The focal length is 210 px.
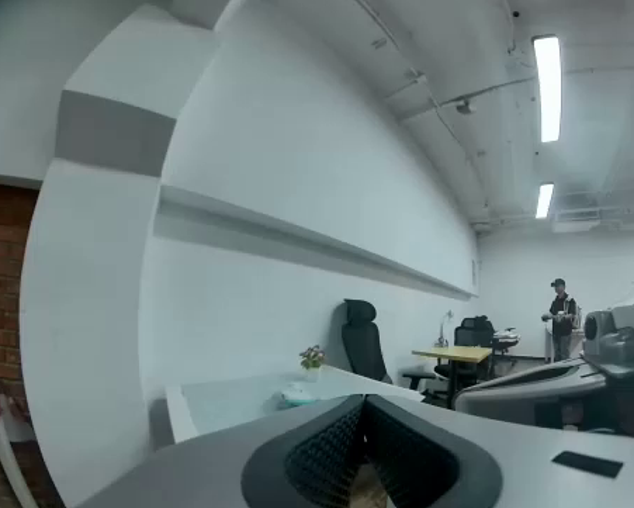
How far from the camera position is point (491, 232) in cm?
428.0

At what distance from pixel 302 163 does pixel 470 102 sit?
1.740 m

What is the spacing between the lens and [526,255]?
3465mm

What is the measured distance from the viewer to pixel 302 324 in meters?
1.177

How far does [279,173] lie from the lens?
1036 mm

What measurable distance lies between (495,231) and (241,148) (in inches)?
228.48

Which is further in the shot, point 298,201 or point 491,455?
point 298,201

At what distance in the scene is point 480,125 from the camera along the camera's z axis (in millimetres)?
2101

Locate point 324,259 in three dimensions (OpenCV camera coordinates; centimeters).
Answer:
(4.3, 3.5, 136.3)

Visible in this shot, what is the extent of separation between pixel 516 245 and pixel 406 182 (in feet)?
13.668

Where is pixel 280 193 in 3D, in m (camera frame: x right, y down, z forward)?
(-0.177, -0.288, 1.028)

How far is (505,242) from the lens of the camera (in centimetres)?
394.3

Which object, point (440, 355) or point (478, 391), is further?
point (440, 355)

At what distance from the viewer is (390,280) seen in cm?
184.2

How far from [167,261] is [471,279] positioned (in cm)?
470.1

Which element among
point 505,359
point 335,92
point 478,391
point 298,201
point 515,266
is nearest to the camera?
point 478,391

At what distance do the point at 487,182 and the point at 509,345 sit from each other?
3.102m

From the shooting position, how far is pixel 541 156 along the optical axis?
207.3cm

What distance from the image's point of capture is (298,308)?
1179mm

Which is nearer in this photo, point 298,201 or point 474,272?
point 298,201

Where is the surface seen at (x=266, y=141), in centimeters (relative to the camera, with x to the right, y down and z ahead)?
(-25.5, -54.3, 100.6)

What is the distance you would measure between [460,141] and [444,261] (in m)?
1.640

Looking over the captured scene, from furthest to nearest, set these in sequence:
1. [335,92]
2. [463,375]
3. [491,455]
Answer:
[463,375]
[335,92]
[491,455]
